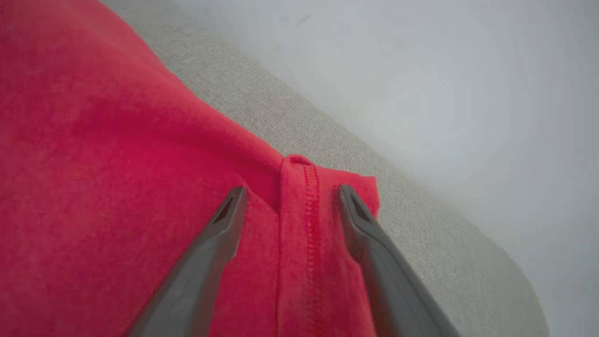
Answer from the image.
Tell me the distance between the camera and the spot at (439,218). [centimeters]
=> 22.2 cm.
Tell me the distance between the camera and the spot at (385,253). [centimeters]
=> 7.4 cm.
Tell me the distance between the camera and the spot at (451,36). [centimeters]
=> 24.8 cm.
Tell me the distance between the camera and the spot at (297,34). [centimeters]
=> 30.1 cm.
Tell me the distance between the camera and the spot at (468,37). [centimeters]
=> 24.3 cm.
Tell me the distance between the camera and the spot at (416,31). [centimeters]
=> 25.6 cm.
